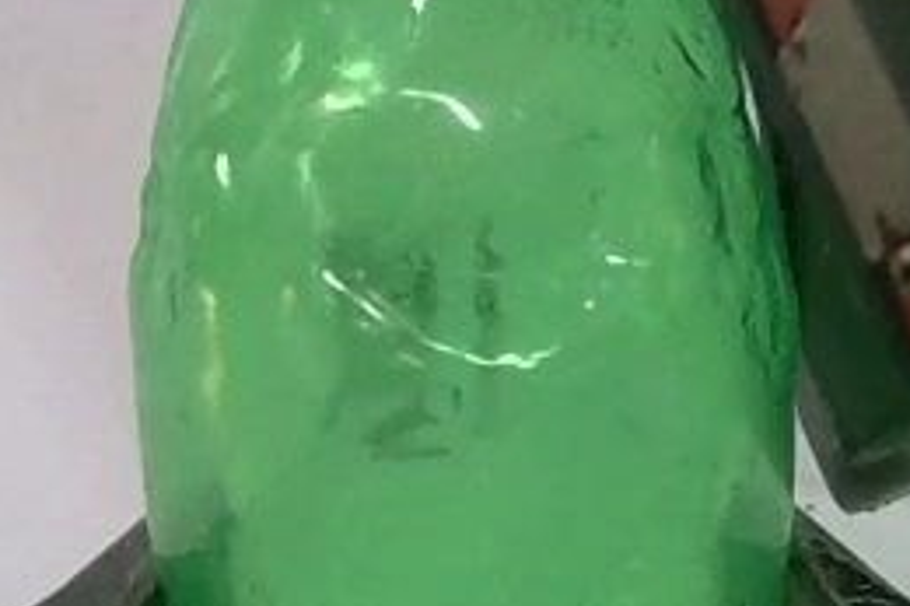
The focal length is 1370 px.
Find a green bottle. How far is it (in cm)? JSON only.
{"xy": [467, 317], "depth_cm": 9.6}
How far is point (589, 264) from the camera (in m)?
0.10
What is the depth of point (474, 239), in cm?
9.6
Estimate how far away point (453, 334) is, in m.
0.10
